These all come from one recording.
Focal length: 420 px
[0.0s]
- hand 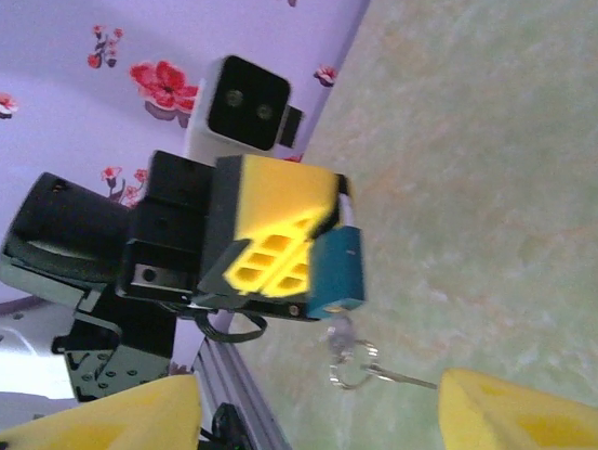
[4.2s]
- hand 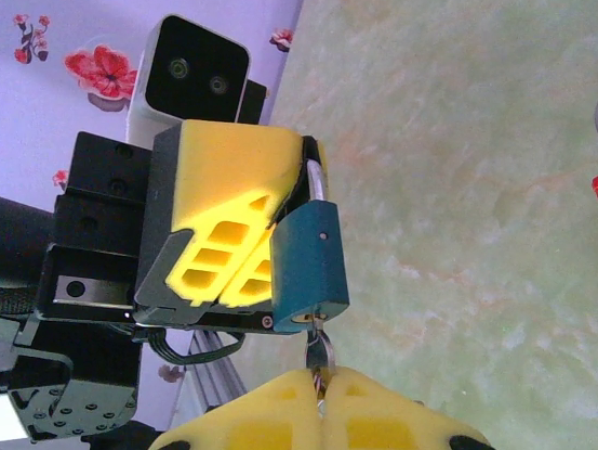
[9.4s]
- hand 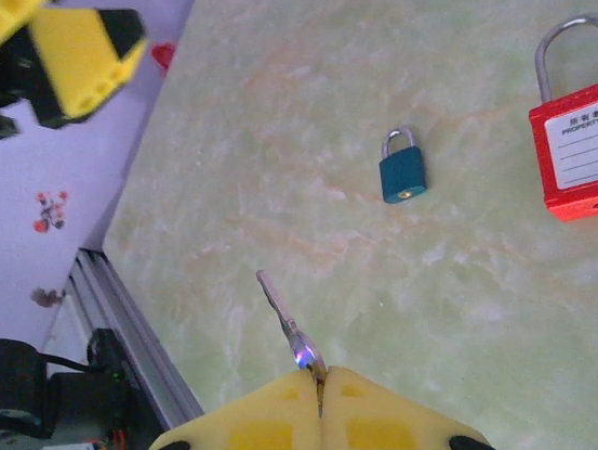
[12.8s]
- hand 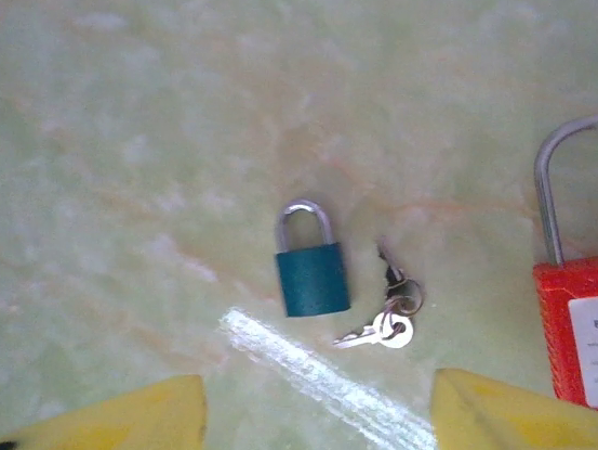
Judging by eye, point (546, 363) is 133 mm from the camera.
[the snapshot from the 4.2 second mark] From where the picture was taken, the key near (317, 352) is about 91 mm away.
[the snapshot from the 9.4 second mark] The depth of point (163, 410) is 351 mm.
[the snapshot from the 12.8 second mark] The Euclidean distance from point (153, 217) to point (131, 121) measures 45 mm.
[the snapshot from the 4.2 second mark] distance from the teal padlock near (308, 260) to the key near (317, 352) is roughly 20 mm
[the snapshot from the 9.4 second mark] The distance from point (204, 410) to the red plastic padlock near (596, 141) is 303 mm.
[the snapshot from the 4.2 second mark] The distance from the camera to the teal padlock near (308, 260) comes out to 94 mm.
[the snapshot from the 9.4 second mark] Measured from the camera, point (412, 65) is 251 mm away.
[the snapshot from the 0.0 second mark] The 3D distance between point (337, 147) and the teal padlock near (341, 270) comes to 451 mm.
